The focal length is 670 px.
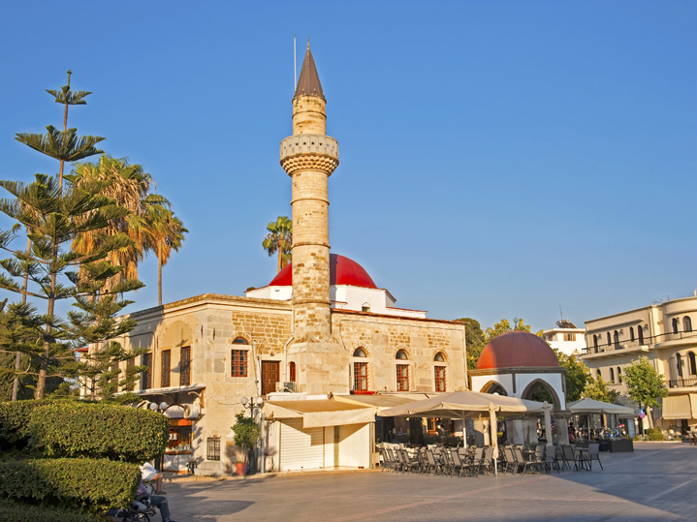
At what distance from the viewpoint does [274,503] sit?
12.9 meters

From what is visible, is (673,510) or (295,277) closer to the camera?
(673,510)

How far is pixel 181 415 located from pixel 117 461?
1295cm

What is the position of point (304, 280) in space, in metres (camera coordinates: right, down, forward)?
(-1.48, 0.66, 22.85)

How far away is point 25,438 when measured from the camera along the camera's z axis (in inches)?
357

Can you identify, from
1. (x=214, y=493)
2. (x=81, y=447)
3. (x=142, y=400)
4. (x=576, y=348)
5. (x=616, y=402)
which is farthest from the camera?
(x=576, y=348)

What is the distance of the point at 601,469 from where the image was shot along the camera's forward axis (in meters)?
17.7

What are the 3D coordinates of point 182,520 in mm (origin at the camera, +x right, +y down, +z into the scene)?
(-2697, 4229, 10944)

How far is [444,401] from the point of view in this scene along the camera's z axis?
17560 mm

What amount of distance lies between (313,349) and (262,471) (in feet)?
14.3

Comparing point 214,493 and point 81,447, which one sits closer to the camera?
point 81,447

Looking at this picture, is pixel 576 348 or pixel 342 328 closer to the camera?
pixel 342 328

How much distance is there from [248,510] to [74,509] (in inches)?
164

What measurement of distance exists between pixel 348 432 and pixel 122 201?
40.7 feet

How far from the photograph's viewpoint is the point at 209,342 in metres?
20.8

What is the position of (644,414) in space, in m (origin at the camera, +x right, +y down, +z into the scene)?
(16.09, 8.39, 36.25)

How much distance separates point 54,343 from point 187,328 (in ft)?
15.0

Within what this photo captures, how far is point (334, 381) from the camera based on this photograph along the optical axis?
2268 cm

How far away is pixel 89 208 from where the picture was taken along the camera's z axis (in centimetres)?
1737

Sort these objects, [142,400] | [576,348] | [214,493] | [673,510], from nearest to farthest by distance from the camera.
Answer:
[673,510], [214,493], [142,400], [576,348]

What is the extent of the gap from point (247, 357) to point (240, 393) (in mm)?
1182

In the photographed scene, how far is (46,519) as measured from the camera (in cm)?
775

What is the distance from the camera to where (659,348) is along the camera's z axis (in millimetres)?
39375
